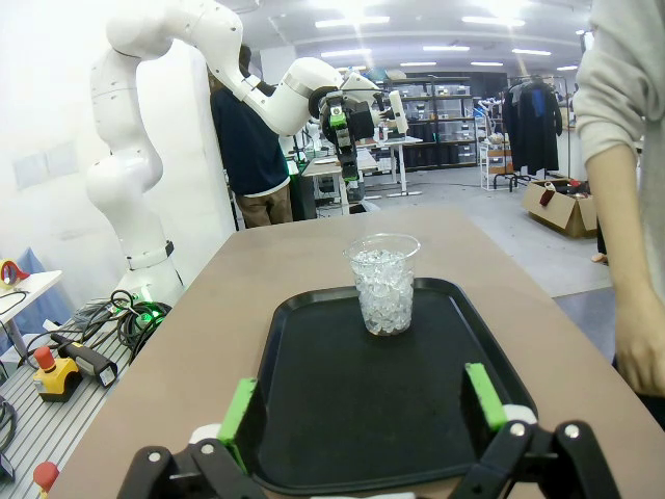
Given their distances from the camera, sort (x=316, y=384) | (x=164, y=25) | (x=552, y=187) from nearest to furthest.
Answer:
(x=316, y=384) < (x=164, y=25) < (x=552, y=187)

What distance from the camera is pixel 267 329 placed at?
1.630 ft

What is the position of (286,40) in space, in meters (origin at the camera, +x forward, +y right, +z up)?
(5.075, -0.579, 3.369)

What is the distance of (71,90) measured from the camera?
1664mm

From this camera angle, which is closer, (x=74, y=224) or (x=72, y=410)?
(x=72, y=410)

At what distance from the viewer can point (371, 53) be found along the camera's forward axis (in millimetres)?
5232

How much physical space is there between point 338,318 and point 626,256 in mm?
358

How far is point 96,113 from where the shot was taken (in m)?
0.668

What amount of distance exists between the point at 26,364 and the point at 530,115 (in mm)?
4465

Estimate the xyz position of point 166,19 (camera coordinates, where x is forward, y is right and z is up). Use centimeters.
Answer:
(59.8, -31.2, 48.1)

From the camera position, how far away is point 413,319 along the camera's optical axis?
455 mm

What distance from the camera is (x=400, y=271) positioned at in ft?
1.323

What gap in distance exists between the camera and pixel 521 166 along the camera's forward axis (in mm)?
3856

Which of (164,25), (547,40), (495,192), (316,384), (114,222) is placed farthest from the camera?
(547,40)

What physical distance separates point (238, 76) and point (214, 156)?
1272 millimetres

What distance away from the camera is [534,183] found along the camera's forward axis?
3150 millimetres

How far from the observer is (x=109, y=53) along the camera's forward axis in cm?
61.6

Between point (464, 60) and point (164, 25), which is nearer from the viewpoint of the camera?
point (164, 25)

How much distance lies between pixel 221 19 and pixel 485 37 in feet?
20.086

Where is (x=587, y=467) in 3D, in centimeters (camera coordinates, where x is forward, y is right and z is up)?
(7.1, 6.8, -5.3)

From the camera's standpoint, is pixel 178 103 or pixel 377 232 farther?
pixel 178 103

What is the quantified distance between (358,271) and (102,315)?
0.737 m

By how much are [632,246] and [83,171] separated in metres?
2.348
